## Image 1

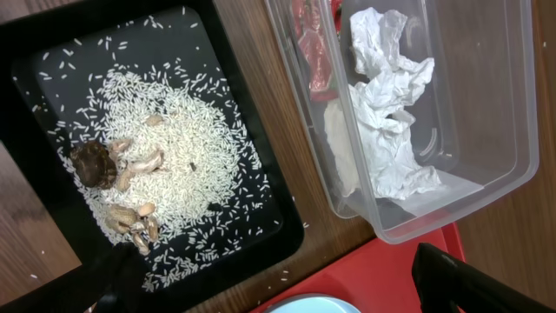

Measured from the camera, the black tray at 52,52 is 24.0 centimetres away.
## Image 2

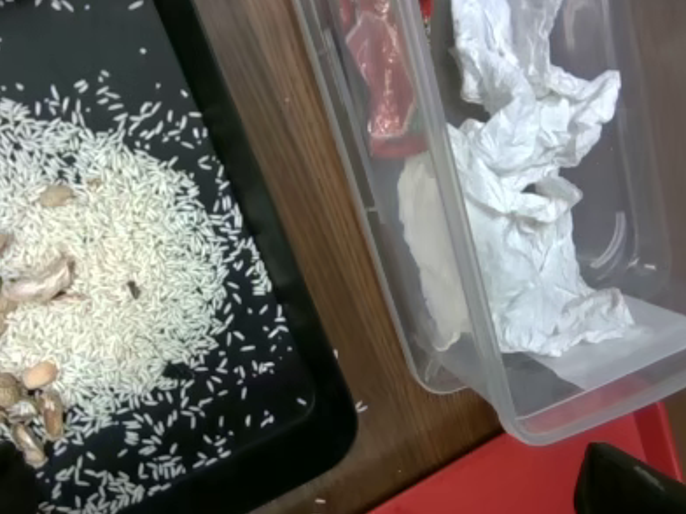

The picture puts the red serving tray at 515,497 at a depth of 37.5 centimetres.
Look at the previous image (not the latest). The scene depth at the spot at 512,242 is 43.8 centimetres.
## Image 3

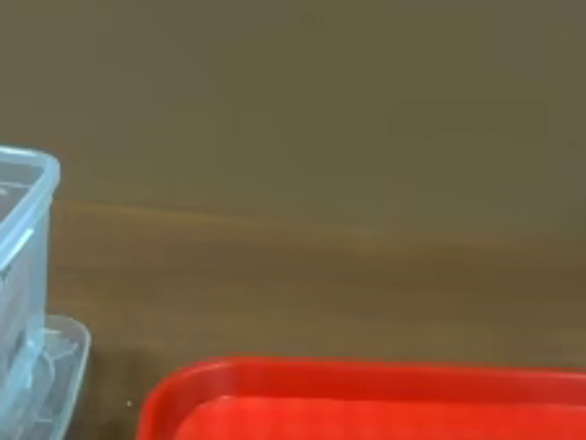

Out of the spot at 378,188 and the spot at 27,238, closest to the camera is the spot at 27,238.
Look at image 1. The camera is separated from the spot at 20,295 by 26.0 centimetres.
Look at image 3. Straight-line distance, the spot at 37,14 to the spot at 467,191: 31.2 centimetres.
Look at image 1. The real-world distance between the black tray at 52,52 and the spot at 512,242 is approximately 63.6 centimetres.
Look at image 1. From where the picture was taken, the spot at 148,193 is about 27.4 centimetres away.
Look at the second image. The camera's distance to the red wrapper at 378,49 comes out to 28.9 centimetres.
